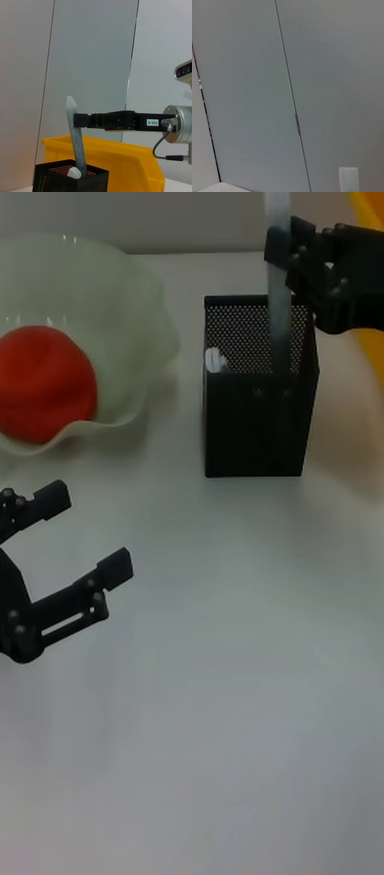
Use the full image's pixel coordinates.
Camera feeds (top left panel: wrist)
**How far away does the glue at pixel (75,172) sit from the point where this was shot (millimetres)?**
Looks like 310 mm.

